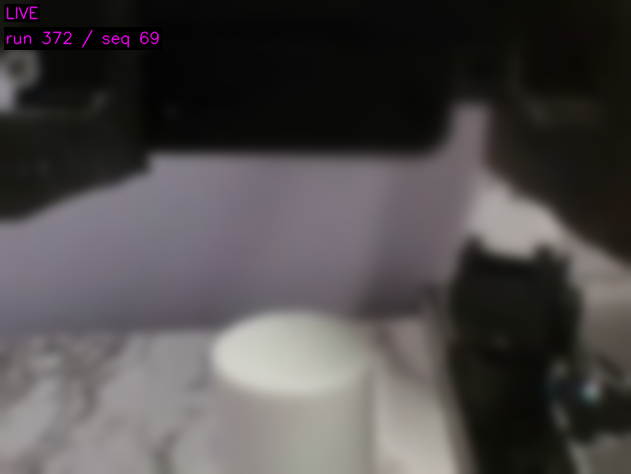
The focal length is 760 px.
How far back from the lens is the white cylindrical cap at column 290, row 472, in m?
roughly 0.070 m

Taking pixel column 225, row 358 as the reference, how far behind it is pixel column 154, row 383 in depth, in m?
roughly 0.560 m

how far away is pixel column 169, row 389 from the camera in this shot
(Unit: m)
roughly 0.623 m

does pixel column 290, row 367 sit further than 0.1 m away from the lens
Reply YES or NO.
NO

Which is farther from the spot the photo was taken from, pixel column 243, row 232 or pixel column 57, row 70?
pixel column 243, row 232

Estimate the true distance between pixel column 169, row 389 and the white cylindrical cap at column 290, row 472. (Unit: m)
roughly 0.576 m

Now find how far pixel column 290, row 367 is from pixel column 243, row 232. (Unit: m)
roughly 0.663 m

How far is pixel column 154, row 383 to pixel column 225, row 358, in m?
roughly 0.586 m

